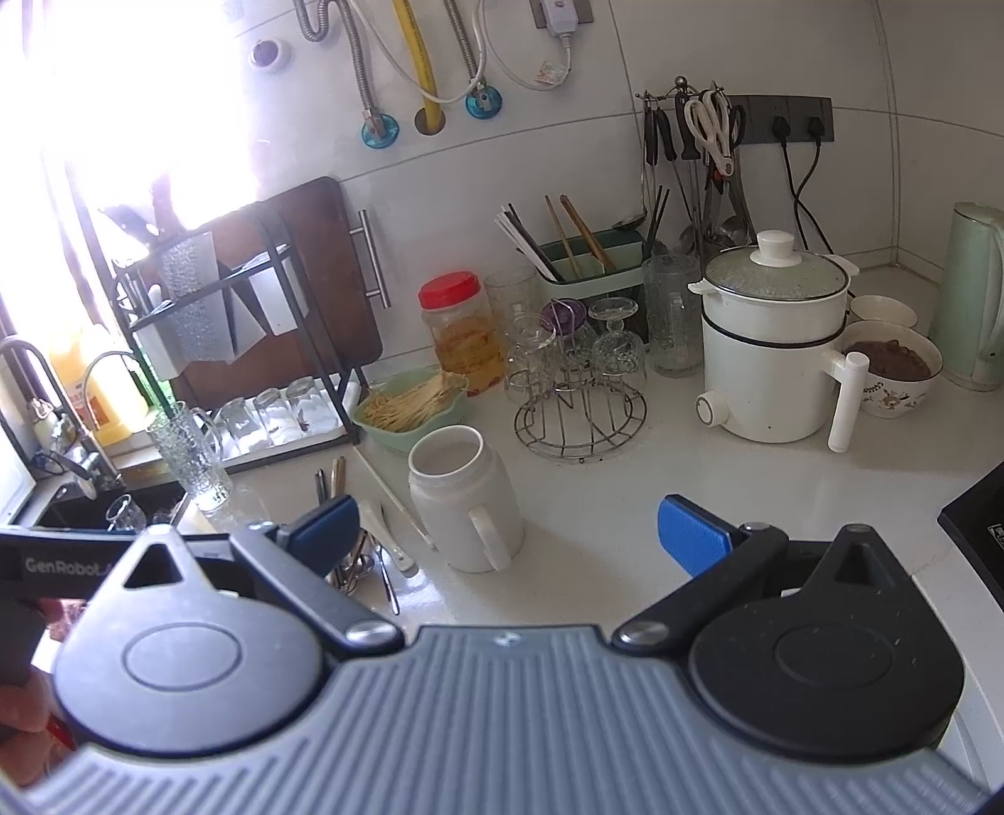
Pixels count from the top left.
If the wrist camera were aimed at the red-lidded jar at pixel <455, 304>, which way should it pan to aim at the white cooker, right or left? right
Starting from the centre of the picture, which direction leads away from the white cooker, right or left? left
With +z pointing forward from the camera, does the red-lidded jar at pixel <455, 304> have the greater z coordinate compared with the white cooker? yes
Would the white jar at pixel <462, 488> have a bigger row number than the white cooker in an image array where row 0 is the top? yes
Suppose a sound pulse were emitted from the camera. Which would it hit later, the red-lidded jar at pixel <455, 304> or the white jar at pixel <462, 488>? the red-lidded jar
